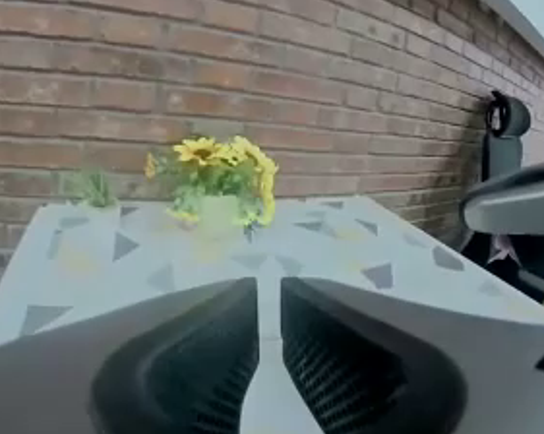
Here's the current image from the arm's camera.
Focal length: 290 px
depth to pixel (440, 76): 766 mm
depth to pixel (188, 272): 432 mm
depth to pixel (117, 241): 452 mm
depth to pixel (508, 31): 845 mm
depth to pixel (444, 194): 1049 mm
